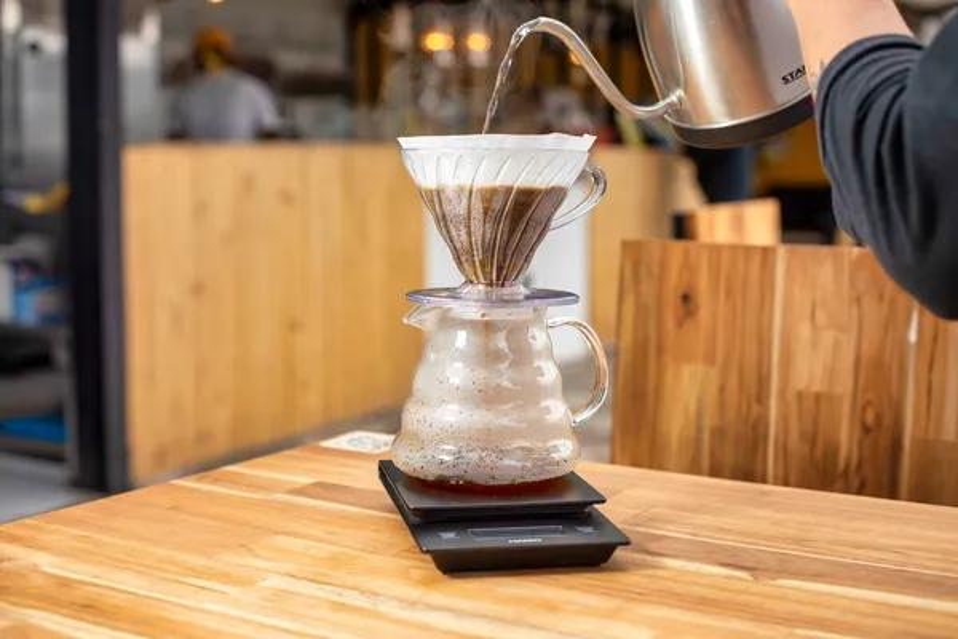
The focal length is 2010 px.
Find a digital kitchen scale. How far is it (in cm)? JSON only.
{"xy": [506, 526], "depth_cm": 122.1}
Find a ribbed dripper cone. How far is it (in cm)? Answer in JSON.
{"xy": [495, 197], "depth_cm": 125.0}
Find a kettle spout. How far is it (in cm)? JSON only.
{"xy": [593, 69], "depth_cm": 128.1}
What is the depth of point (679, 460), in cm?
168.3
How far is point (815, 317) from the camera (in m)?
1.619
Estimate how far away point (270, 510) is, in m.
1.317
